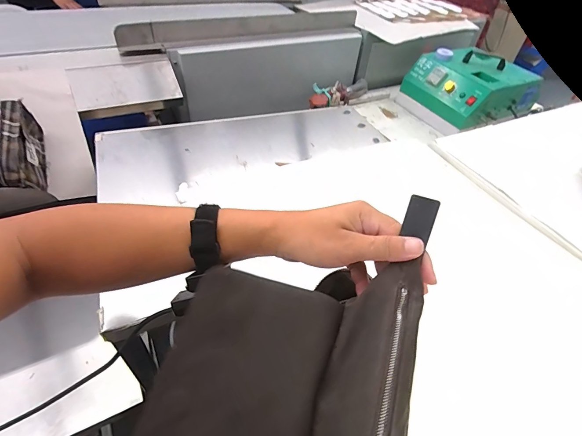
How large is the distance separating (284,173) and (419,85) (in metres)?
0.755

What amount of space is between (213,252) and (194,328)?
0.066 metres

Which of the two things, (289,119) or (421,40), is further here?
(421,40)

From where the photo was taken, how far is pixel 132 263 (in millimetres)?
301

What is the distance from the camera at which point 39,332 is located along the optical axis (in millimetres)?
675

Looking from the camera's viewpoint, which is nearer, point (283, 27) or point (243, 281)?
point (243, 281)

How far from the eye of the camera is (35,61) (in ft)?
2.705

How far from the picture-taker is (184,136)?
0.749 metres

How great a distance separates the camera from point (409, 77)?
1.181 metres

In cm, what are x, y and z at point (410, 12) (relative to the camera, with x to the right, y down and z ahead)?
(51.7, -88.8, 140.4)

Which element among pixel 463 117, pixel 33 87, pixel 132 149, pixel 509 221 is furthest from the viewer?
pixel 463 117

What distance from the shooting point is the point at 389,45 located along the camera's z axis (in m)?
1.197

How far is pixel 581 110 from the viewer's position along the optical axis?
1.018m

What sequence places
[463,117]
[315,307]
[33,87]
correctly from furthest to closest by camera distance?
[463,117] → [33,87] → [315,307]

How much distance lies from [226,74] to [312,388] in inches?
40.43

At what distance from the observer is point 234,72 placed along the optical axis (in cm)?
105.1

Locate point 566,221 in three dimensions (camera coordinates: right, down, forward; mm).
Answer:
(549, 7, 645)

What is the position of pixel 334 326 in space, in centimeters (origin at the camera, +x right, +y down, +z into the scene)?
(3.5, 8.8, 26.2)

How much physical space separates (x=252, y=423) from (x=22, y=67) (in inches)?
40.53

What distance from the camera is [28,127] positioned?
73.6cm

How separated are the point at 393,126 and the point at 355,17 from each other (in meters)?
0.438

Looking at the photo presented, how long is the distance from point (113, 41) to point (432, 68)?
102.4cm
